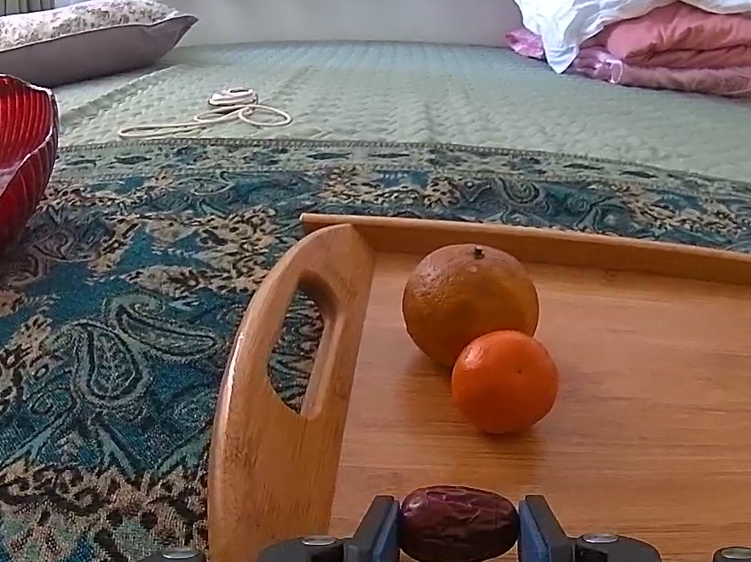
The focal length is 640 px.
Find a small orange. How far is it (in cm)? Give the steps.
Position in the image: (505, 381)
Edge pixels: (463, 417), (545, 348)
Size in the image = sqrt((545 - 463)^2 + (417 - 348)^2) = 107 px
True size: about 3.6 cm
Distance = focal length * true size / size in the image = 640 * 3.6 / 107 = 21.5 cm
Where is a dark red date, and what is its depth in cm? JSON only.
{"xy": [459, 524], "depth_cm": 14.2}
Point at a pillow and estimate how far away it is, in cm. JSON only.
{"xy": [32, 39], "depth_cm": 88.2}
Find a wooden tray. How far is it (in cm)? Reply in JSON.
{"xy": [723, 503], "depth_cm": 20.1}
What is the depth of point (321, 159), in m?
0.504
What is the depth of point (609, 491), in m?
0.203
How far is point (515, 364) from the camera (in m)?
0.208
